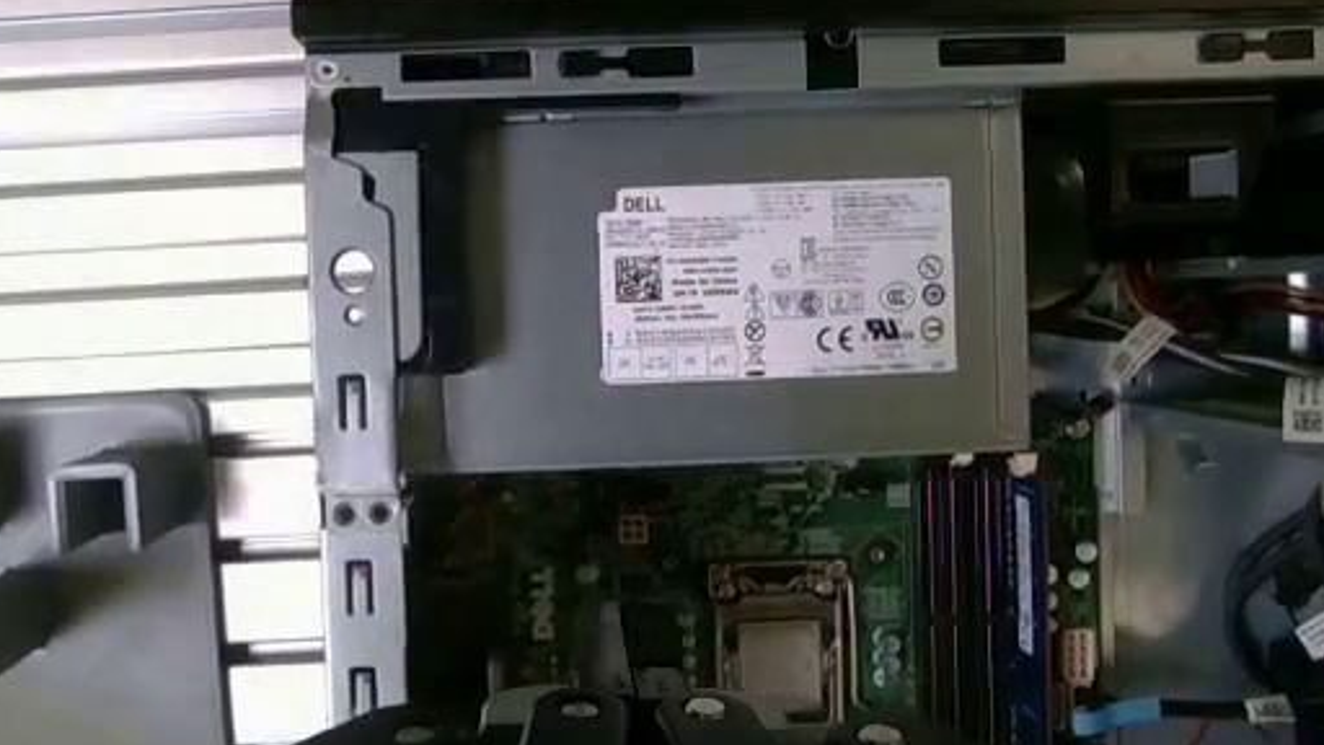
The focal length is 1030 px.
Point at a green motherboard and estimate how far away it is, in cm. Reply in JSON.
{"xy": [565, 575], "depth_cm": 36.7}
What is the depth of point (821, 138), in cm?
22.3
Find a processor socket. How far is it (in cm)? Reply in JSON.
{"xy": [777, 629], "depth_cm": 36.4}
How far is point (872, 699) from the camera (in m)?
0.37
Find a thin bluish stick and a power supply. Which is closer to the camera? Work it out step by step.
Thin bluish stick: at (1025, 585), depth ≈ 34.7 cm
Power supply: at (743, 288), depth ≈ 22.3 cm
Depths: 22.3 < 34.7
Closer: power supply
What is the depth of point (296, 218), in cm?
37.8
